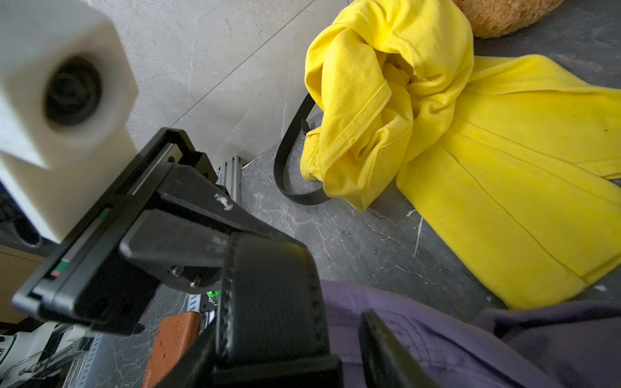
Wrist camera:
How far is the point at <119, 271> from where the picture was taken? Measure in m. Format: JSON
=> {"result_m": 0.095}
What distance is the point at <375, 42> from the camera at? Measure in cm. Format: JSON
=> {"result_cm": 30.0}
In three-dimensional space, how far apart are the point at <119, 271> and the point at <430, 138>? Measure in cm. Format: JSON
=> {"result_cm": 35.9}
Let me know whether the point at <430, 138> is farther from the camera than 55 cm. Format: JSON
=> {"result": false}
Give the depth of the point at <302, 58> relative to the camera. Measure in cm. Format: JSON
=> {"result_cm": 53.4}
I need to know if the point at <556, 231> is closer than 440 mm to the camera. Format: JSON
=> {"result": true}
